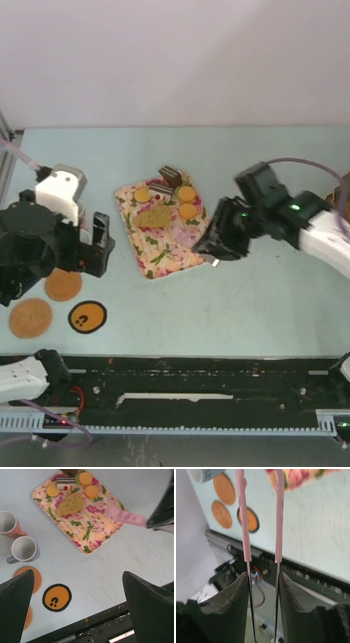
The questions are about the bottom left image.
Query: How far apart are the jaw tips and the large biscuit located at (70, 504)?
A. 41cm
B. 135cm
C. 75cm
D. 23cm
Result: A
